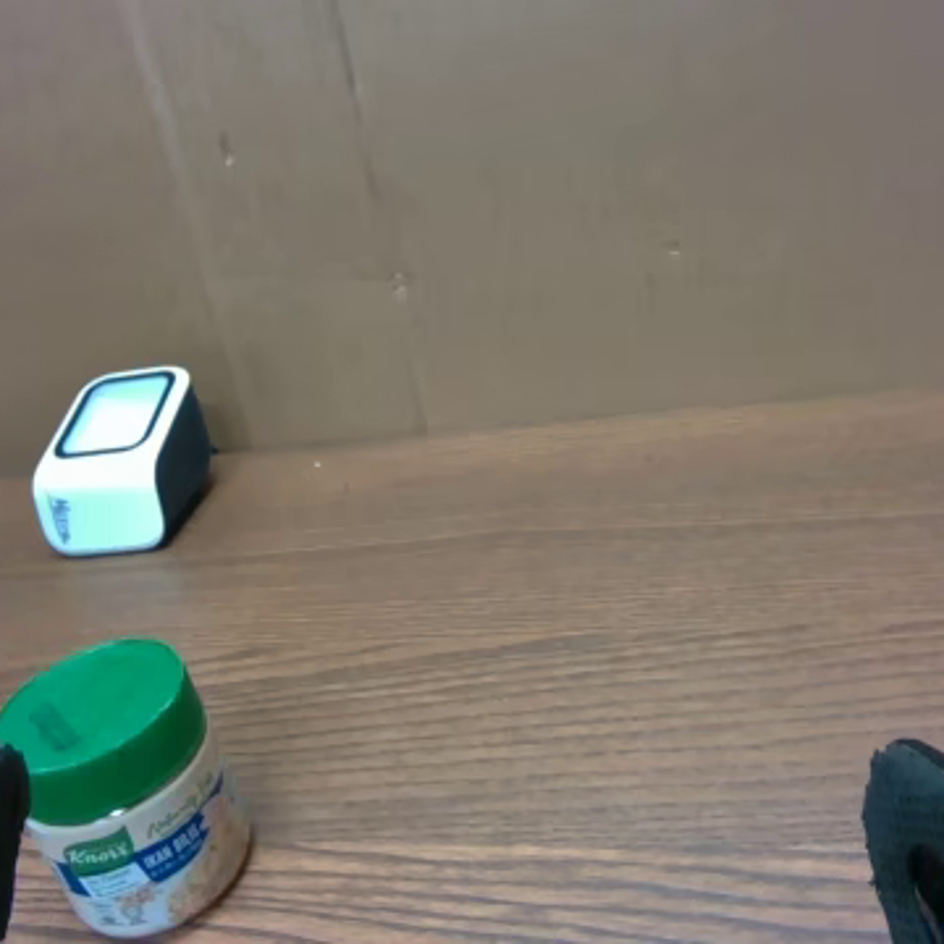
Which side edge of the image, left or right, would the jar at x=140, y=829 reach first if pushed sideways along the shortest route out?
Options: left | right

left

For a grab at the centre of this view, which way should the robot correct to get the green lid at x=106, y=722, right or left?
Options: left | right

left

